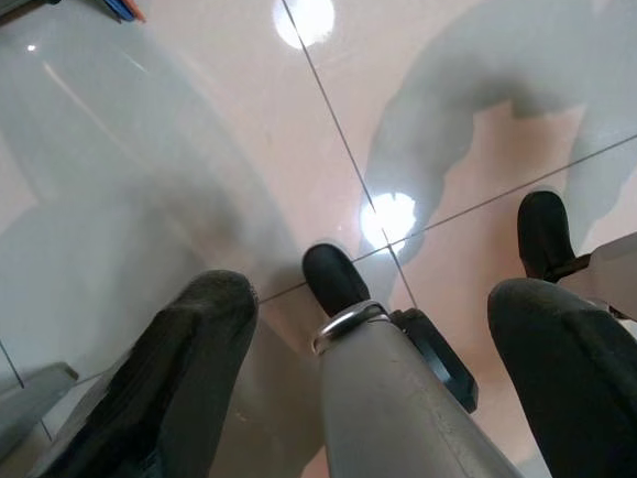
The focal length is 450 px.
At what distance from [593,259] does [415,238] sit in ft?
0.76

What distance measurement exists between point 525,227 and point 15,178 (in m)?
0.71

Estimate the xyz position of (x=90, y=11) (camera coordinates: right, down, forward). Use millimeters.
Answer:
(-298, -297, 592)

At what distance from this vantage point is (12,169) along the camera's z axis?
24.09 inches

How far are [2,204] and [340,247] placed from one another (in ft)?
1.53

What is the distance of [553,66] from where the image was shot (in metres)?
0.62

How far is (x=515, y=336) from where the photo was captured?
91mm

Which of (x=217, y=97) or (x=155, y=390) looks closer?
(x=155, y=390)

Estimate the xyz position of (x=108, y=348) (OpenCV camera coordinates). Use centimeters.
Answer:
(-29.8, 15.6, 63.5)

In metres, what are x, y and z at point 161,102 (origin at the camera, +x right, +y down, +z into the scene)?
(-0.212, -0.183, 0.607)

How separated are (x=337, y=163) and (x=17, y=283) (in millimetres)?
477

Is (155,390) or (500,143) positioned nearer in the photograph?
(155,390)

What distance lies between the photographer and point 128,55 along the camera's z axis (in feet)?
1.97

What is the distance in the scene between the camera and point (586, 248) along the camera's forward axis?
637mm

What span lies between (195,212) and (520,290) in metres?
0.57

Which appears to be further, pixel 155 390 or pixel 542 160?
pixel 542 160

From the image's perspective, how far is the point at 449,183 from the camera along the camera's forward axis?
63.3cm

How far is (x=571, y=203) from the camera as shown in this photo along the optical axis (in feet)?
2.06

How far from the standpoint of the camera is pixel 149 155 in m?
0.61

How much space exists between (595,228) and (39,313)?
0.81 metres

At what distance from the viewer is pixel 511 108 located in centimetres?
62.2
